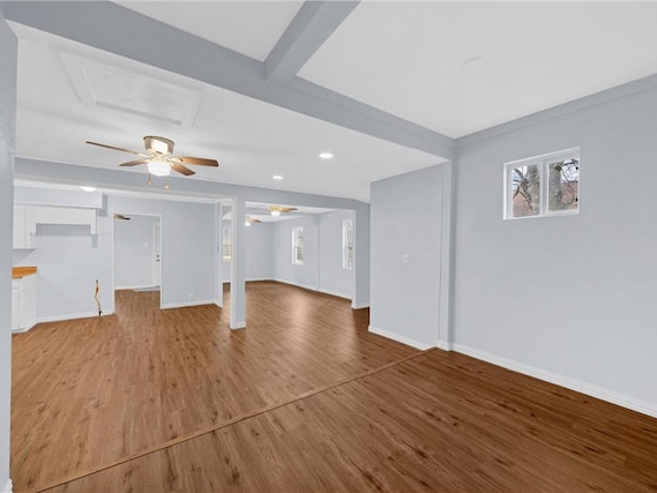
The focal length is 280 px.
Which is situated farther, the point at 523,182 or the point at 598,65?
the point at 523,182

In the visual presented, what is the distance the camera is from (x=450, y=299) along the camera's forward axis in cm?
349

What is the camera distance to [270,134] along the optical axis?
2629 millimetres

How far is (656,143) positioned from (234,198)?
194 inches

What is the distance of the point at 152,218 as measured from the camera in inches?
340

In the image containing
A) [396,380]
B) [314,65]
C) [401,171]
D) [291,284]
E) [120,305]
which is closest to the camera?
[314,65]

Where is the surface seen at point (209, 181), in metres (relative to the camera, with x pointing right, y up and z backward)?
(-1.97, 1.07, -4.60)

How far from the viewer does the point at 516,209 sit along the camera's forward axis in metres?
3.02

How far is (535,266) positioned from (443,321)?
1235mm

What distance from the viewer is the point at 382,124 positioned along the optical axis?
269cm

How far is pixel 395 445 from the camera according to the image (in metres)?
1.89

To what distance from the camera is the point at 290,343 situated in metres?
4.06

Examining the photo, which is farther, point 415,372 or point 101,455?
point 415,372

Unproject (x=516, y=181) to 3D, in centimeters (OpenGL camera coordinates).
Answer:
(204, 70, -303)

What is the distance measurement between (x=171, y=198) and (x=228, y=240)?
14.6 feet

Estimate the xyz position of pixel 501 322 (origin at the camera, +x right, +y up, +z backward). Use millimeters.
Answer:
(1888, -832, -3045)

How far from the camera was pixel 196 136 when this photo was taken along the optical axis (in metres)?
2.75

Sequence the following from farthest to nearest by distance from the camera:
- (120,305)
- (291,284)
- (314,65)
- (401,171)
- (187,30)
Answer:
(291,284)
(120,305)
(401,171)
(314,65)
(187,30)

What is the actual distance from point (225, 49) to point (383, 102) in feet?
4.40

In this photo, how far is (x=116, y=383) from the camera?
283 cm

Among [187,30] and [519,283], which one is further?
[519,283]

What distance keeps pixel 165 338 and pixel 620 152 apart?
5.66m

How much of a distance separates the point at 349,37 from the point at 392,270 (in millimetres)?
3171
